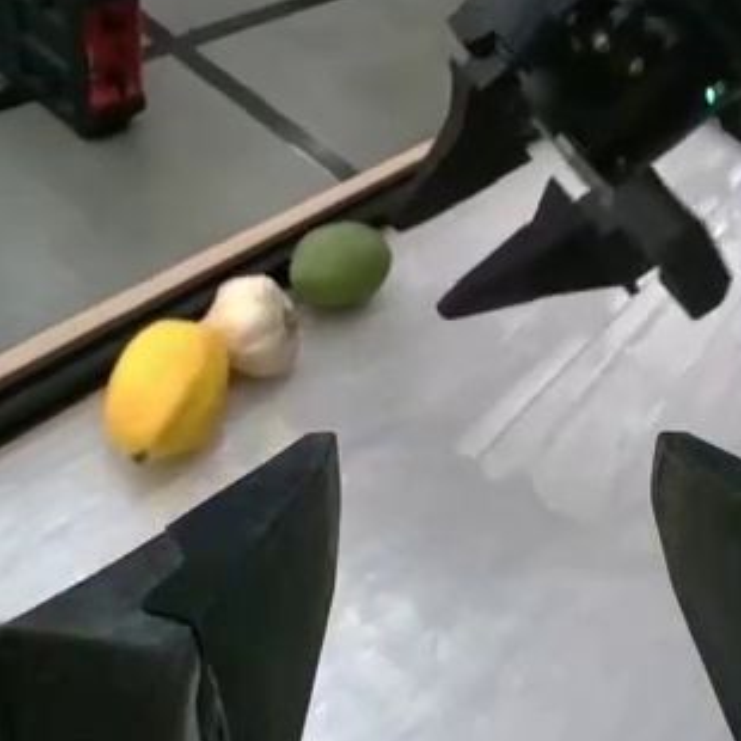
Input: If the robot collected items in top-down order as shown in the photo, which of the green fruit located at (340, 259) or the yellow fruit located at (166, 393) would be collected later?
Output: the yellow fruit
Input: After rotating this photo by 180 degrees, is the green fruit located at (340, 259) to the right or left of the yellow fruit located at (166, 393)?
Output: left
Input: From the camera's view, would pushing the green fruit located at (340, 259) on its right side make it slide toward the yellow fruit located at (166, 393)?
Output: yes
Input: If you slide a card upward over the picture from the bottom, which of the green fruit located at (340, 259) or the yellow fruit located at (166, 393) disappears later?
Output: the green fruit
